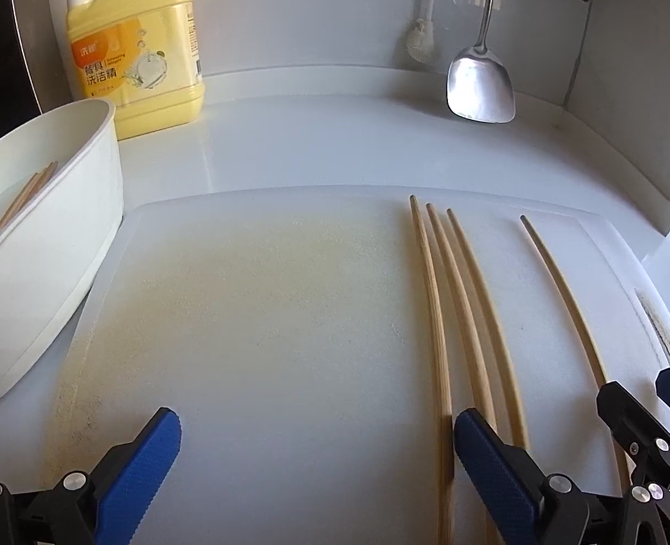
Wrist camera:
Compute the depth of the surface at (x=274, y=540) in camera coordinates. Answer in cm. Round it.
It's roughly 8 cm from the lens.

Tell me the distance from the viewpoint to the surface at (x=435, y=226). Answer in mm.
It's about 183 mm away.

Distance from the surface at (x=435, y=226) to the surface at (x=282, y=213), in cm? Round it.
Best guess: 9 cm.

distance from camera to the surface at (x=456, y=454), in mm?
It's roughly 102 mm from the lens.

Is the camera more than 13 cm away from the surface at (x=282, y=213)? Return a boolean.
true

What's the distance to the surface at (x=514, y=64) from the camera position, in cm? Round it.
Depth: 38 cm.

